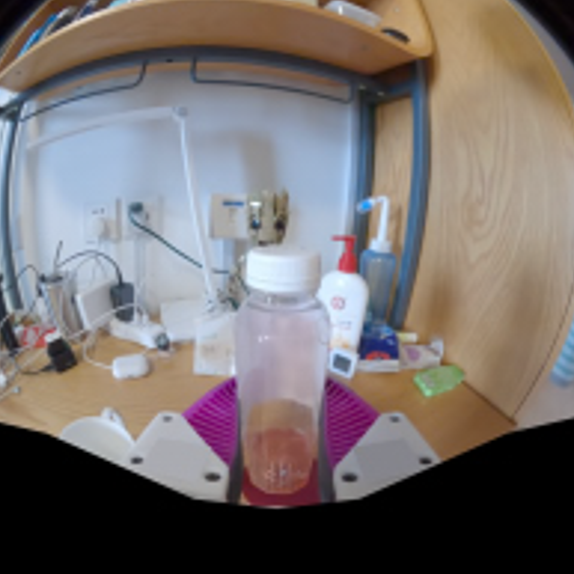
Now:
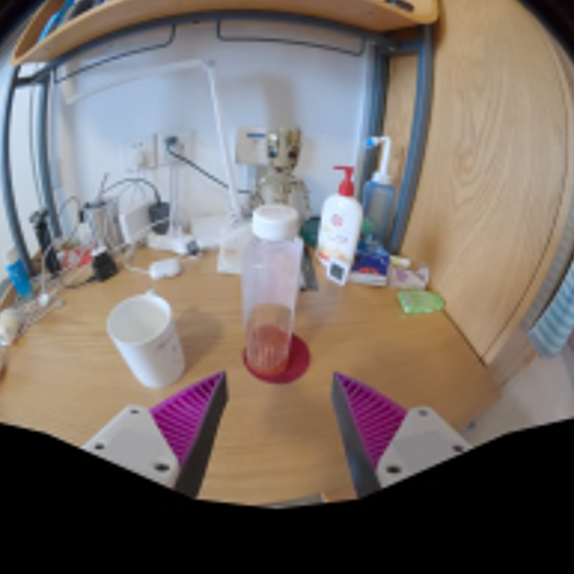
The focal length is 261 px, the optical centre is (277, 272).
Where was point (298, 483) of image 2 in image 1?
out of view
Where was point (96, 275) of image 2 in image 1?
[52, 364]
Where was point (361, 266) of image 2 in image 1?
[368, 351]
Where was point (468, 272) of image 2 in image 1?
[490, 336]
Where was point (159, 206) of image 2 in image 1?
[121, 288]
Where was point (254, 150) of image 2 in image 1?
[231, 221]
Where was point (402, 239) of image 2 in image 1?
[406, 312]
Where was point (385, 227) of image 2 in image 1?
[387, 301]
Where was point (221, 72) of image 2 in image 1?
[194, 125]
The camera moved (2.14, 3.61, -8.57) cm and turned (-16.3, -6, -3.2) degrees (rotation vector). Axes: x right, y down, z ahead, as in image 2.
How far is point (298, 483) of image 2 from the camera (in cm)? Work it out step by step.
Match in image 1: out of view, so can't triangulate
Depth by eye: about 18.7 cm
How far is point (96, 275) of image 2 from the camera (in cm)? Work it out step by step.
Match in image 1: (52, 364)
Lens distortion: too large to triangulate
Depth by eye: about 40.6 cm
